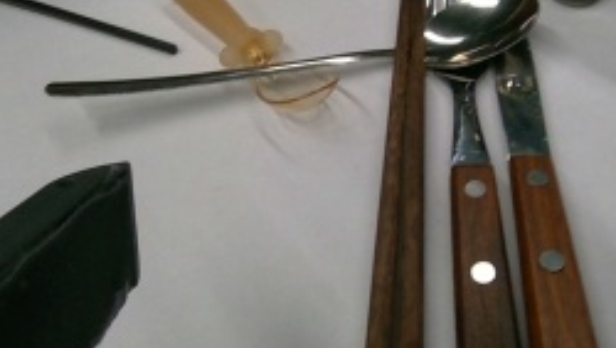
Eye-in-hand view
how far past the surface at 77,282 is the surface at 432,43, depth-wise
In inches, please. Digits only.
4.7
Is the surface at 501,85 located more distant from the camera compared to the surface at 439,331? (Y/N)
Y.
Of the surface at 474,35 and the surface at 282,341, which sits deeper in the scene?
surface at 474,35
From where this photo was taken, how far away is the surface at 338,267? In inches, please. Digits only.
6.1
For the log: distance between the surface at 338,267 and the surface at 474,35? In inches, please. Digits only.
3.8
